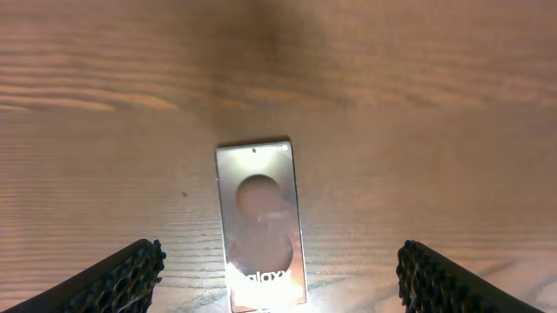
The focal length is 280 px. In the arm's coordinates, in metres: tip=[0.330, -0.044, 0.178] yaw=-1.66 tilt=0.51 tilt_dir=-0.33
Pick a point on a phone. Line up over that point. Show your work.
Phone: at (256, 176)
Going straight down, the gripper lands at: (254, 198)
Error right in the picture ≈ 0.001 m
Error up in the picture ≈ 0.021 m
Picture right, in the arm's axes = (cos(yaw), sin(yaw)) = (cos(-1.66), sin(-1.66)) = (-0.089, -0.996)
Picture up, in the arm's axes = (-sin(yaw), cos(yaw)) = (0.996, -0.089)
Move = error right × picture right + error up × picture up = 0.001 × (-0.089, -0.996) + 0.021 × (0.996, -0.089) = (0.021, -0.003) m
Target = tip + move = (0.330, -0.044) + (0.021, -0.003) = (0.351, -0.047) m
Length of the move = √(0.021² + (-0.003)²) = 0.021 m
Lined up before the move (within 0.02 m)? 0.021 ≥ 0.02, so no
